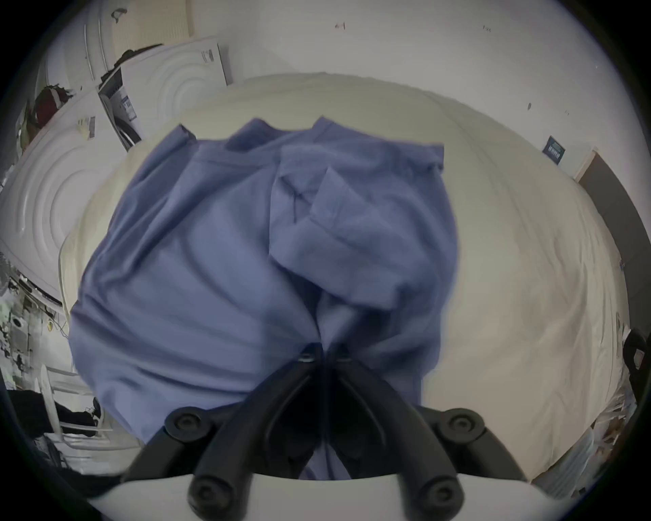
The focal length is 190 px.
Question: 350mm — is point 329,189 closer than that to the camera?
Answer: yes

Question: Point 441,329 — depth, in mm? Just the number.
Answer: 114

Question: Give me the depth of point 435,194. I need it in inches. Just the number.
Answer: 6.5

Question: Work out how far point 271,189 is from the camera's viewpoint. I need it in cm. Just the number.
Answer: 15.6

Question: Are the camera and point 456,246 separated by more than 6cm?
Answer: yes

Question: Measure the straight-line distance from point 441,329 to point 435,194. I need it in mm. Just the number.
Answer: 128

